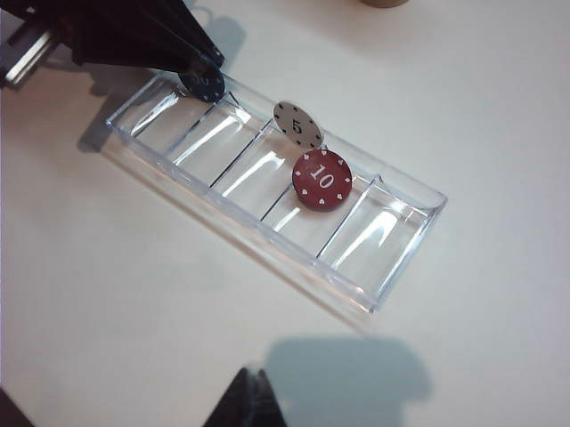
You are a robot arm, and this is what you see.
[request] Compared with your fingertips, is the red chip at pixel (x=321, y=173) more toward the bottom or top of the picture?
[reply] top
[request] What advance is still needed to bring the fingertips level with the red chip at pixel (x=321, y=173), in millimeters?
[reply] 166 mm
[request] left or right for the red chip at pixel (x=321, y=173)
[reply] right
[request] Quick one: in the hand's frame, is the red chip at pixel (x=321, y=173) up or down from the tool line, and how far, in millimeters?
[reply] down by 29 mm
